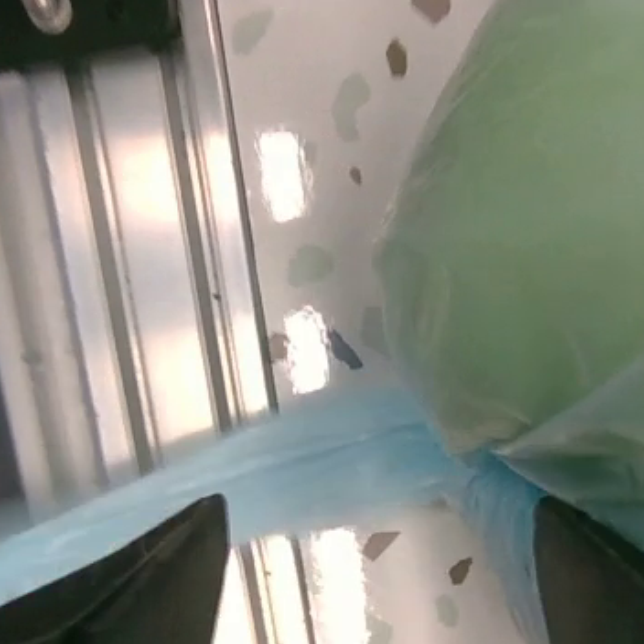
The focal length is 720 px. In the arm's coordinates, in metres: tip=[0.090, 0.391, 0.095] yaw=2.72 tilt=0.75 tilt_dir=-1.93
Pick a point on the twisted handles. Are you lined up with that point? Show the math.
Twisted handles: pixel (289, 469)
Where the gripper would land if it went straight down: (396, 453)
Offset right in the image ≈ -0.036 m
Offset up in the image ≈ -0.006 m
Image right, in the arm's axes = (cos(yaw), sin(yaw)) = (cos(2.72), sin(2.72)) = (-0.912, 0.409)
Image up, in the arm's axes = (-sin(yaw), cos(yaw)) = (-0.409, -0.912)
Move = offset right * image right + offset up * image up = -0.036 * (-0.912, 0.409) + (-0.006) * (-0.409, -0.912) = (0.035, -0.009) m
Goal = tip + move = (0.090, 0.391) + (0.035, -0.009) = (0.125, 0.382) m
Distance to move = sqrt(0.035^2 + (-0.009)^2) = 0.036 m
Lined up (within 0.02 m)? 0.036 >= 0.02, so no
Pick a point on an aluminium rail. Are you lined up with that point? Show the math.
Aluminium rail: pixel (134, 198)
Where the gripper would land if it went straight down: (396, 453)
Offset right in the image ≈ -0.082 m
Offset up in the image ≈ 0.080 m
Image right, in the arm's axes = (cos(yaw), sin(yaw)) = (cos(2.72), sin(2.72)) = (-0.912, 0.409)
Image up, in the arm's axes = (-sin(yaw), cos(yaw)) = (-0.409, -0.912)
Move = offset right * image right + offset up * image up = -0.082 * (-0.912, 0.409) + 0.080 * (-0.409, -0.912) = (0.042, -0.106) m
Goal = tip + move = (0.090, 0.391) + (0.042, -0.106) = (0.132, 0.285) m
Distance to move = sqrt(0.042^2 + (-0.106)^2) = 0.114 m
Lined up (within 0.02 m)? 0.114 >= 0.02, so no
